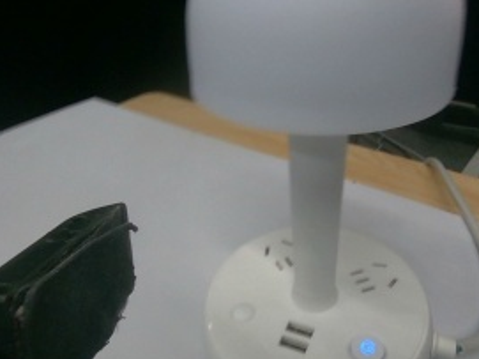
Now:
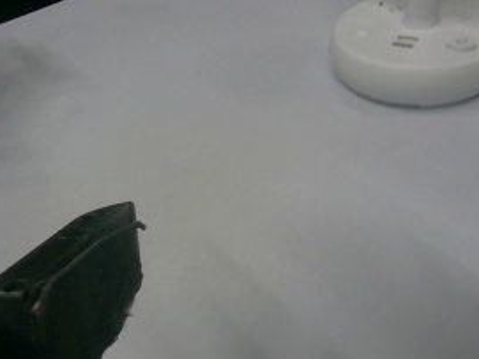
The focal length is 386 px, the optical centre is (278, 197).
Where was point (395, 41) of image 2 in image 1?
[284, 336]
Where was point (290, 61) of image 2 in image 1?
[156, 318]
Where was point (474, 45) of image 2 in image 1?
[383, 354]
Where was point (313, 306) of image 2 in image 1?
out of view
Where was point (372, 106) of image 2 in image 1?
out of view
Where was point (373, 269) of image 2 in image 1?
out of view
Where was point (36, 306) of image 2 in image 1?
on the gripper
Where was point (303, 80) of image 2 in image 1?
out of view
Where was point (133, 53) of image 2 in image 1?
out of view
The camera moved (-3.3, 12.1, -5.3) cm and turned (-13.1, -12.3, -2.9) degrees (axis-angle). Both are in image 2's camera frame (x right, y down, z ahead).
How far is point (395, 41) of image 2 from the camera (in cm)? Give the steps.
Same point in image 1: (284, 336)
Lens distortion: small
Corrected for the turn = (284, 336) rotated by (13.1, 12.3, 2.9) degrees = (361, 246)
Disparity in y = 246 − 41 = 205 px
Pixels from centre = 246 − 197 = 49 px
Depth = (focal length × move down − pixels from centre × move ahead) ÷ disparity = (386 × 12.1 − 49 × (-5.3)) ÷ 205 = (4670.6 − (-259.7)) ÷ 205 = 4930.3 ÷ 205 = 24.1 cm
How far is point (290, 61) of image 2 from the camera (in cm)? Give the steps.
Same point in image 1: (156, 318)
Lens distortion: small
Corrected for the turn = (156, 318) rotated by (13.1, 12.3, 2.9) degrees = (243, 219)
Disparity in y = 219 − 61 = 158 px
Pixels from centre = 219 − 197 = 22 px
Depth = (focal length × move down − pixels from centre × move ahead) ÷ disparity = (386 × 12.1 − 22 × (-5.3)) ÷ 158 = (4670.6 − (-116.6)) ÷ 158 = 4787.2 ÷ 158 = 30.3 cm
